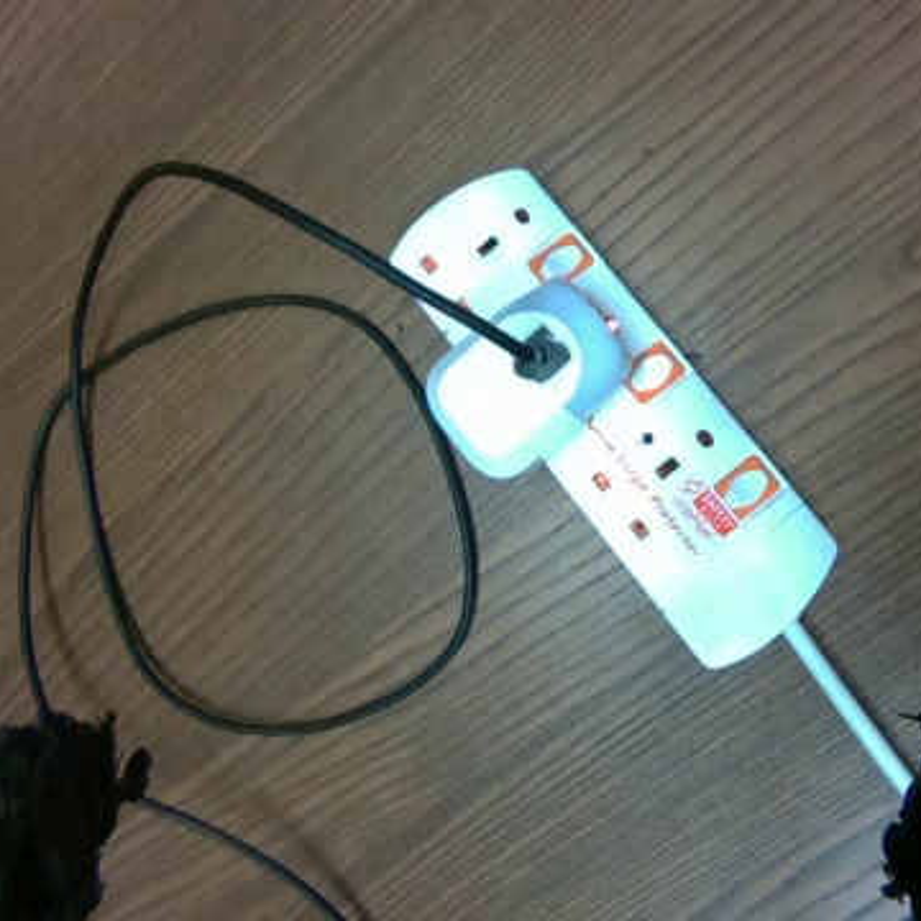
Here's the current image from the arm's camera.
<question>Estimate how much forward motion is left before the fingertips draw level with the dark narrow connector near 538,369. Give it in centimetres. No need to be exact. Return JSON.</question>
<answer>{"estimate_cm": 18}</answer>
